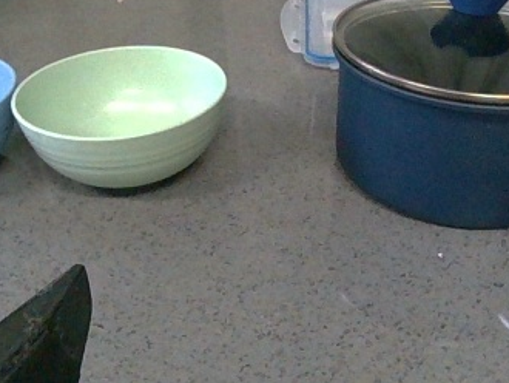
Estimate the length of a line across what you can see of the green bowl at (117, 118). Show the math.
Physical size ≈ 12.5 cm
Opposite edges: (16, 117), (219, 117)
Size in pixels = 219 - 16 = 203 px
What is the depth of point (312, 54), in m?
0.564
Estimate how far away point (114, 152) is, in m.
0.346
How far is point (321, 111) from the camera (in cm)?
48.8
